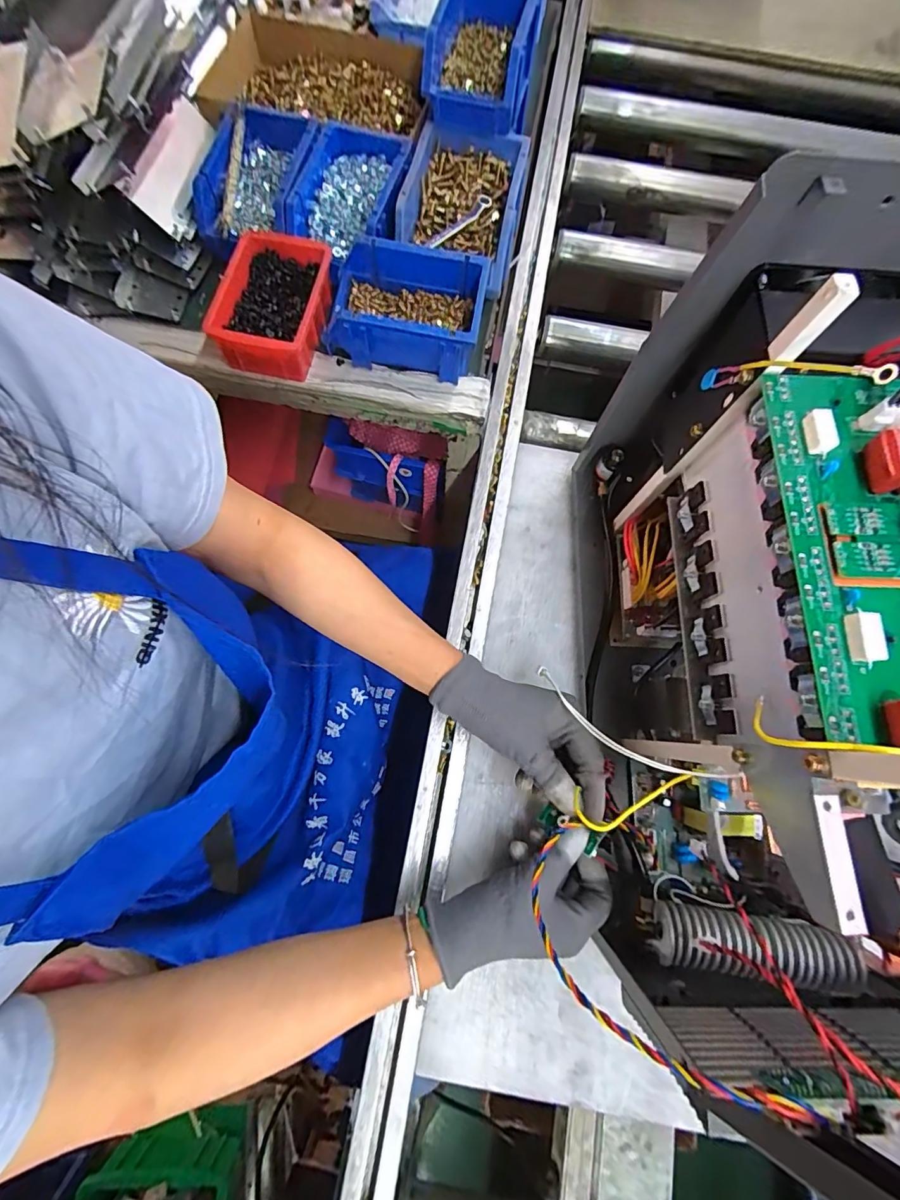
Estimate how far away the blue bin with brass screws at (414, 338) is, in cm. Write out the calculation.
Edges: (335, 296), (481, 323)
Actual size ≈ 15.7 cm
Size in pixels = √((481 - 335)² + (323 - 296)²) = 148 px
Focal length ≈ 470 px
Distance from the camera = focal length × actual size / size in pixels = 470 × 15.7 / 148 = 49.9 cm
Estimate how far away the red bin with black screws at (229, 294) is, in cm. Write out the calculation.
Edges: (287, 234), (250, 372)
Actual size ≈ 15.4 cm
Size in pixels = √((287 - 250)² + (372 - 234)²) = 143 px
Distance from the camera = focal length × actual size / size in pixels = 470 × 15.4 / 143 = 50.6 cm
